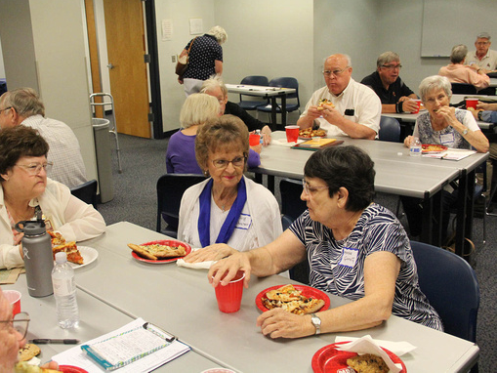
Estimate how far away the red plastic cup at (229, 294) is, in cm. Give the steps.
Edges: (238, 271), (234, 312)
Real size ≈ 13.6 cm
Size in the image = √((238 − 234)² + (312 − 271)²) = 41 px
Focal length ≈ 500 px
Distance from the camera = focal length × real size ÷ size in the image = 500 × 13.6 ÷ 41 = 165.9 cm
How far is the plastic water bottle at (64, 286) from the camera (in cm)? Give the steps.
Edges: (60, 252), (68, 329)
Real size ≈ 24.7 cm
Size in the image = √((68 − 60)² + (329 − 252)²) = 77 px
Distance from the camera = focal length × real size ÷ size in the image = 500 × 24.7 ÷ 77 = 160.4 cm
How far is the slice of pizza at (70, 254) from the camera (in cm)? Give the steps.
Edges: (52, 247), (83, 260)
Real size ≈ 13.6 cm
Size in the image = √((83 − 52)² + (260 − 247)²) = 34 px
Distance from the camera = focal length × real size ÷ size in the image = 500 × 13.6 ÷ 34 = 200.0 cm
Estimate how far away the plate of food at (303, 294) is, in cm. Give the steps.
Edges: (255, 297), (329, 301)
Real size ≈ 24.5 cm
Size in the image = √((329 − 255)² + (301 − 297)²) = 74 px
Distance from the camera = focal length × real size ÷ size in the image = 500 × 24.5 ÷ 74 = 165.5 cm
